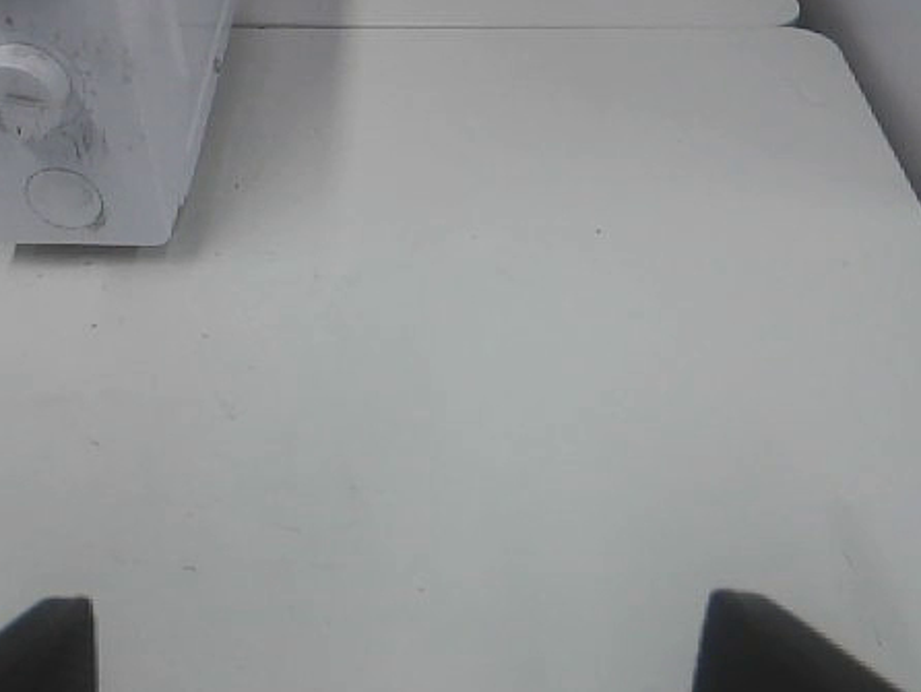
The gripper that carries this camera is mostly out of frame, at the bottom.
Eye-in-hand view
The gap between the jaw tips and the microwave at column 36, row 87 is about 384 millimeters.
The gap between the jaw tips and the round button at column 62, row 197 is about 425 millimeters.
